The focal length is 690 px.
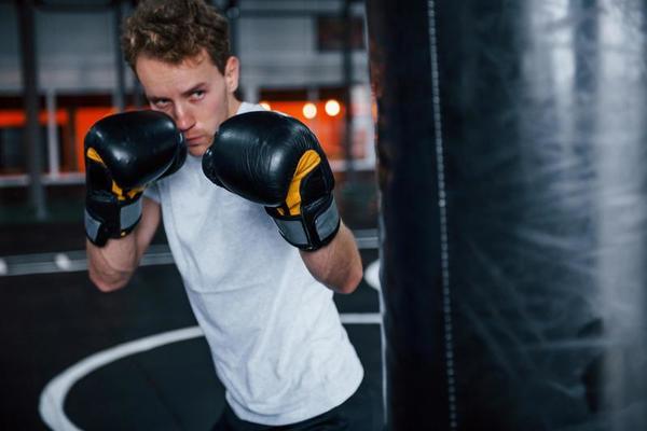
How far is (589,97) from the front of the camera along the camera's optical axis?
2.80 ft

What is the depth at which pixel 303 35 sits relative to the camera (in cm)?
1538

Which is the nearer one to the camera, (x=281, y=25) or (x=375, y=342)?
(x=375, y=342)

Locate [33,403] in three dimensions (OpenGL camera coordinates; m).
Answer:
(-1.37, -0.89, -3.26)

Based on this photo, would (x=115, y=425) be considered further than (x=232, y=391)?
Yes

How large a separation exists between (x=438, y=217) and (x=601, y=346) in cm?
26

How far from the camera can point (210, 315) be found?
65.9 inches

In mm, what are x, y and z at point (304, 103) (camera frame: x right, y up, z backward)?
(-480, 2838, -17469)

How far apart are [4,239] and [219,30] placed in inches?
307

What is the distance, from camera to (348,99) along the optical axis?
12.8 metres

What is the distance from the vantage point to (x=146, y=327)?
14.9 feet

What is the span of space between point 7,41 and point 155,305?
1076 cm

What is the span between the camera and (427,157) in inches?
36.1

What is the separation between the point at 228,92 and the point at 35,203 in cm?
994

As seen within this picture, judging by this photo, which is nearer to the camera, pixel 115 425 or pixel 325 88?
pixel 115 425

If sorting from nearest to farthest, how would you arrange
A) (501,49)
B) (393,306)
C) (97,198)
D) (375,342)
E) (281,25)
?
1. (501,49)
2. (393,306)
3. (97,198)
4. (375,342)
5. (281,25)

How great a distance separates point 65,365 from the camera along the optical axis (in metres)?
3.84

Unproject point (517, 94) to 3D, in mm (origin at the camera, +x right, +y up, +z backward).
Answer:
(243, 152, -861)

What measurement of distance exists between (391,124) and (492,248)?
23 cm

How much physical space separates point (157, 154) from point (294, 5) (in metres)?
13.6

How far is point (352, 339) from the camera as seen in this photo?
159 inches

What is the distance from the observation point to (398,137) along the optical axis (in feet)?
3.17

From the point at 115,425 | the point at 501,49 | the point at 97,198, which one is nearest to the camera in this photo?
the point at 501,49
